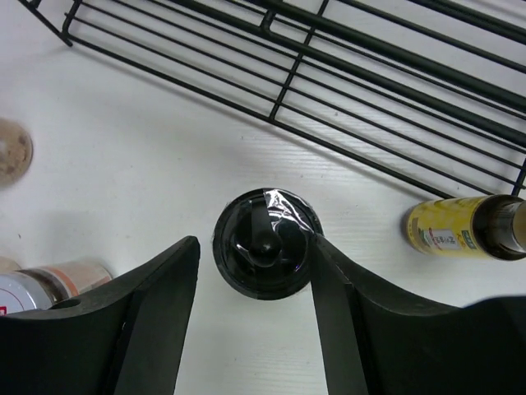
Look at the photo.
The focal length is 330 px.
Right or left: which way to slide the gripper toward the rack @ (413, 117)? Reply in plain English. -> My answer: right.
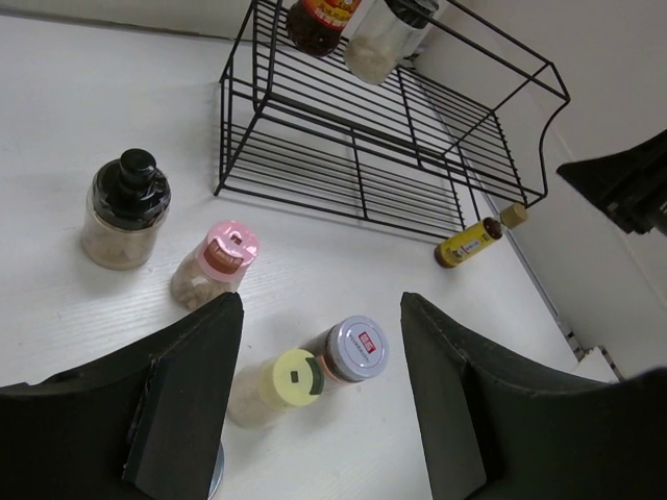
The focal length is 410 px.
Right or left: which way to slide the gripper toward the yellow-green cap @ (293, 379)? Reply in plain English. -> My answer: left.
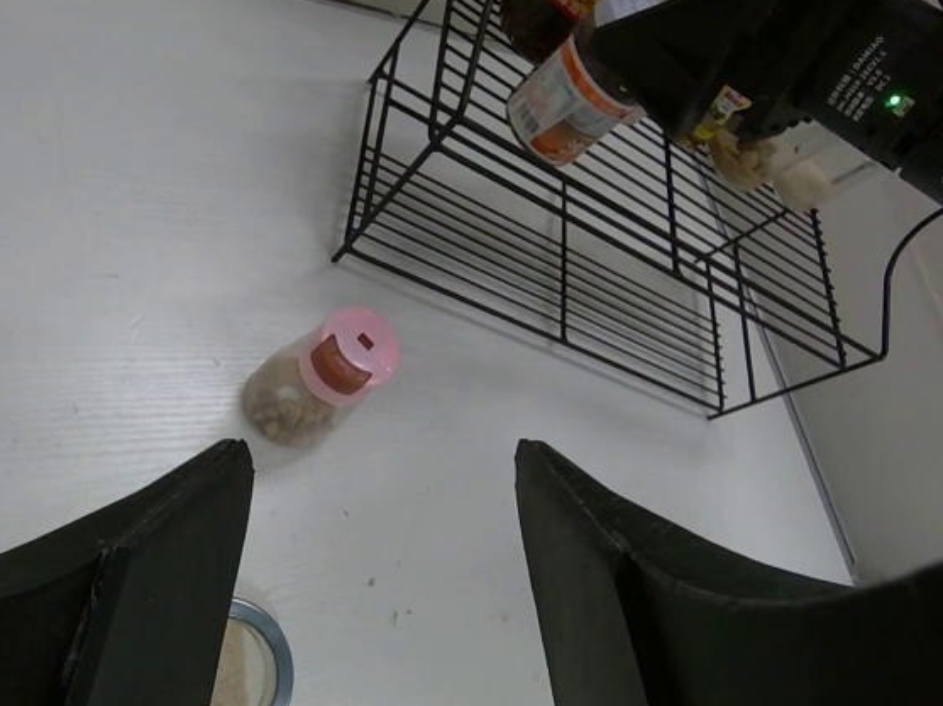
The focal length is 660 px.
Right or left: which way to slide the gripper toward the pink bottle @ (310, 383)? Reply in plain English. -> My answer: left.
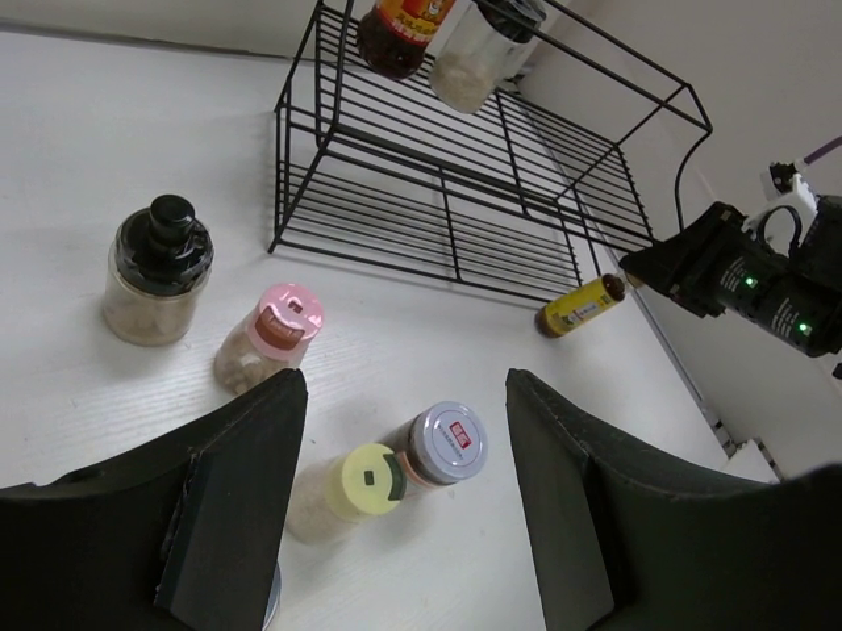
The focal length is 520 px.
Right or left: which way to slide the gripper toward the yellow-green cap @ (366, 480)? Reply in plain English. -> My answer: left.
